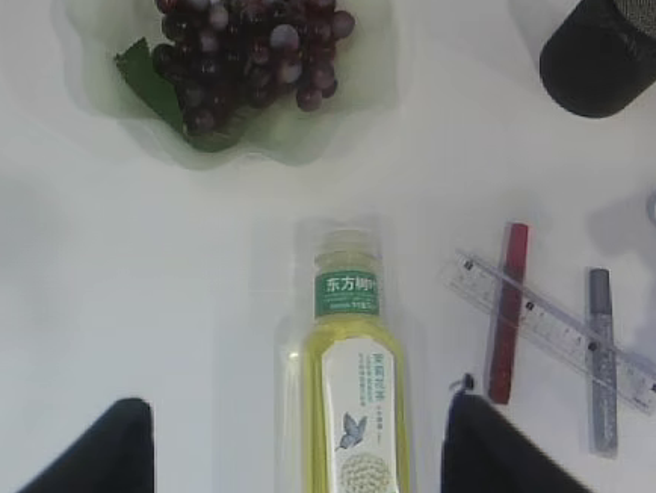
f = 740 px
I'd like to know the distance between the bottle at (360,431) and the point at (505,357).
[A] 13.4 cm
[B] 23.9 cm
A
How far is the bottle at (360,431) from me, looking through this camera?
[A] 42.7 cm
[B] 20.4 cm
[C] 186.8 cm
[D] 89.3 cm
A
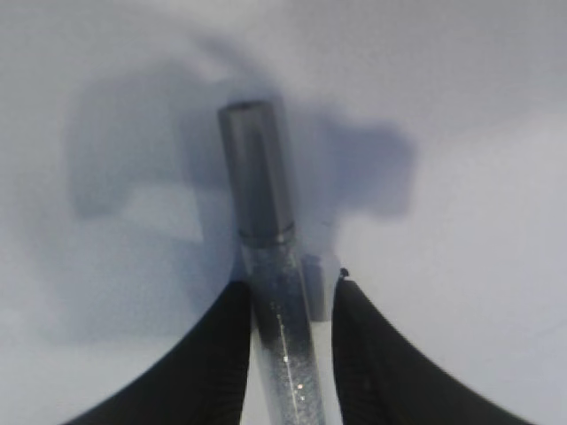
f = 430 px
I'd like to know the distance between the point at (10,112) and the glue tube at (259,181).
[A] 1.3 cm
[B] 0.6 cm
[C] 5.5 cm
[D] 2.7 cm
C
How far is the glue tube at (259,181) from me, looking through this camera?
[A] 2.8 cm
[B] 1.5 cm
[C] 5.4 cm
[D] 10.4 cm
D
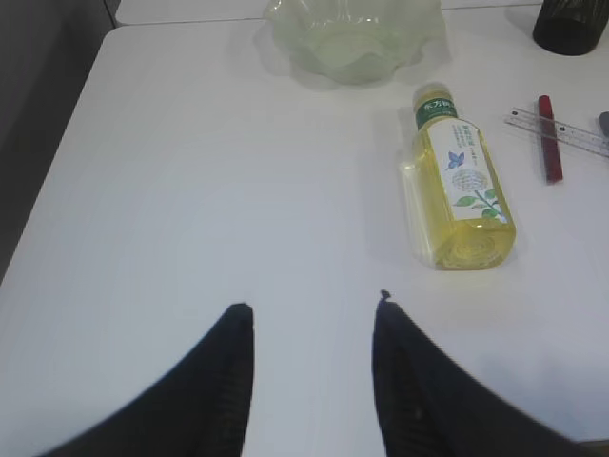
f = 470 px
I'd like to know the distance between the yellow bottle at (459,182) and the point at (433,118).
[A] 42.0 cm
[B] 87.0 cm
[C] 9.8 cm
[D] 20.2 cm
C
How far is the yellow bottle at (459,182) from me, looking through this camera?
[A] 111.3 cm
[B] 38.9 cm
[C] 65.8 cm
B
